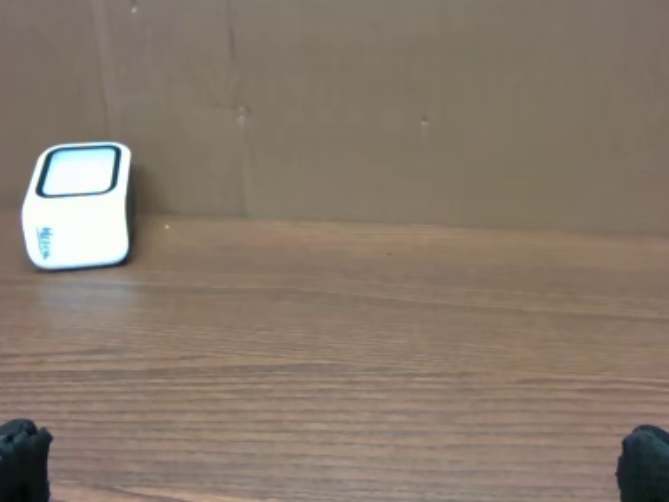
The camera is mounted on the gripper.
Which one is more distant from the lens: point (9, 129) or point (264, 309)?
point (9, 129)
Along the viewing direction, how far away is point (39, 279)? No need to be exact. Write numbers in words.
five hundred twenty millimetres
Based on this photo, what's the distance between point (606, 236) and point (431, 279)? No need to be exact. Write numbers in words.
two hundred twenty-six millimetres
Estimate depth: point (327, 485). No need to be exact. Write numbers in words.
three hundred fourteen millimetres
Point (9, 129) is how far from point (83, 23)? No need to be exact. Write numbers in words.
one hundred fifty-eight millimetres
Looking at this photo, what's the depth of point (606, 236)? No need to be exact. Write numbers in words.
six hundred three millimetres
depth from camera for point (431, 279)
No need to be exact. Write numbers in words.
five hundred eighteen millimetres
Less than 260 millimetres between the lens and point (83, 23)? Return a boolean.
false
